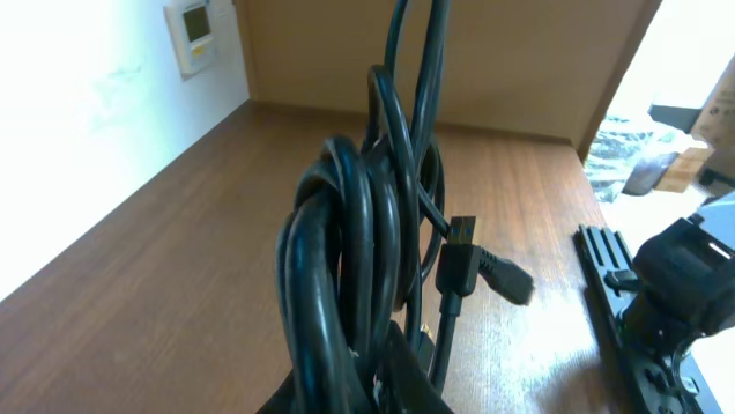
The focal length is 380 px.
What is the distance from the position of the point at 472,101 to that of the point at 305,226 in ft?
2.855

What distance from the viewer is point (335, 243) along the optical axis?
3.05 inches

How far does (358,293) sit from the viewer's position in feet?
0.250

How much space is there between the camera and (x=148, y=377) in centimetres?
39.8

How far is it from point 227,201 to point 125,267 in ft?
0.603

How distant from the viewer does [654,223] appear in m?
1.924

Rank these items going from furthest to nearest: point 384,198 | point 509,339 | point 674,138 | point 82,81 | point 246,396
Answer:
point 674,138 > point 82,81 > point 509,339 > point 246,396 > point 384,198

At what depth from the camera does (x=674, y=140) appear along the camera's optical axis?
6.462ft

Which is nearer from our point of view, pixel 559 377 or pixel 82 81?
pixel 559 377

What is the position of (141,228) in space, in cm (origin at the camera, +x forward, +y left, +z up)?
(58.3, 35.4, -3.3)

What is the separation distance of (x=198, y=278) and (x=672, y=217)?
92.83 inches

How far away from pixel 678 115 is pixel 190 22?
8.238 ft

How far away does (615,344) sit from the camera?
428 mm

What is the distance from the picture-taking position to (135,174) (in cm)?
65.3

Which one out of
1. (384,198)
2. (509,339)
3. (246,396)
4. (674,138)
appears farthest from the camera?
(674,138)

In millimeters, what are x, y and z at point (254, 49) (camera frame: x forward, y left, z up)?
(934, 281, 394)

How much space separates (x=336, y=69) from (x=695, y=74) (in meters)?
2.122

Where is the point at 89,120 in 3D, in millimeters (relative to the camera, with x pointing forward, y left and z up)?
(549, 411, 127)

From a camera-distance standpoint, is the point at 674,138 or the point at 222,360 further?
the point at 674,138

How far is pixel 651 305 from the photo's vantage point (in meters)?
0.385

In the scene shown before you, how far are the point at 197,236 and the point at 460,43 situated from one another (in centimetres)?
64.8

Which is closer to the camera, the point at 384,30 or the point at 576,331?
the point at 576,331

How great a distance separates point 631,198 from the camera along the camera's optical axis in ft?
6.912
